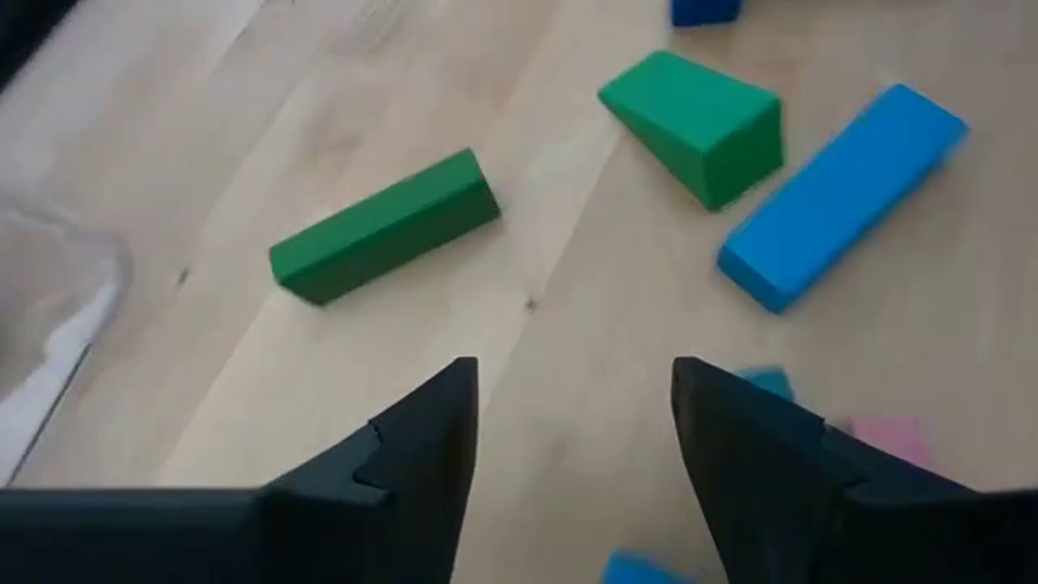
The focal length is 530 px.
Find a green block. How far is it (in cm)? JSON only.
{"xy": [704, 119], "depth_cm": 15.9}
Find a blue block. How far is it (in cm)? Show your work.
Location: (787, 244)
Opposite edges: (742, 286), (935, 105)
Apparent size = √((935 − 742)² + (286 − 105)²) = 265 px
True size ≈ 7.8 cm
Distance = focal length × true size ÷ apparent size = 530 × 7.8 ÷ 265 = 15.6 cm
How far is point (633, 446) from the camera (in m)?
0.15
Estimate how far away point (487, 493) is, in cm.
15.5
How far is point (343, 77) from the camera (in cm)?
22.2
